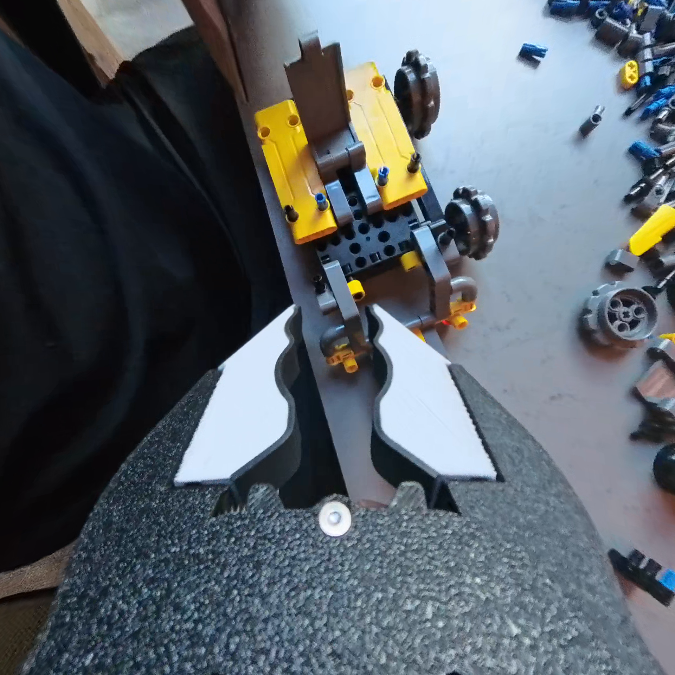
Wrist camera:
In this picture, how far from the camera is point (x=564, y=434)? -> About 6.6in
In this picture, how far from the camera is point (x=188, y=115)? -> About 10.0in
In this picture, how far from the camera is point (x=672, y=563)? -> About 6.4in
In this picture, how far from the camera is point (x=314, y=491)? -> About 9.7in
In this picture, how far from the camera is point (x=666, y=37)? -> About 7.1in
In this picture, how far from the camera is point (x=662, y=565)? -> About 6.4in
